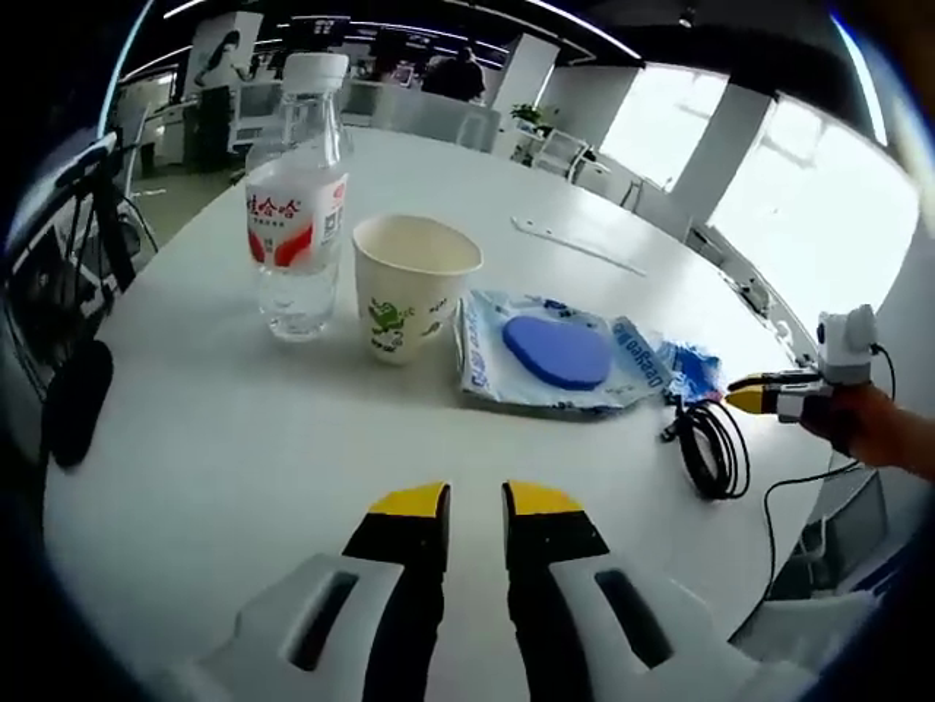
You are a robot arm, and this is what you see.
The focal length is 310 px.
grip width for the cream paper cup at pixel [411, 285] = 6.0cm.
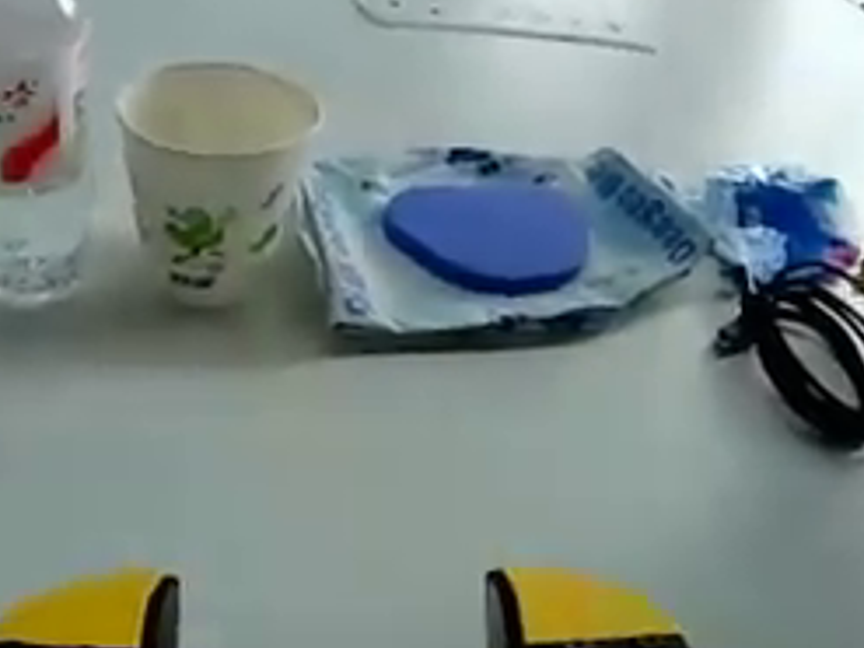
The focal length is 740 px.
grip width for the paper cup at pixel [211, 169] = 6.0cm.
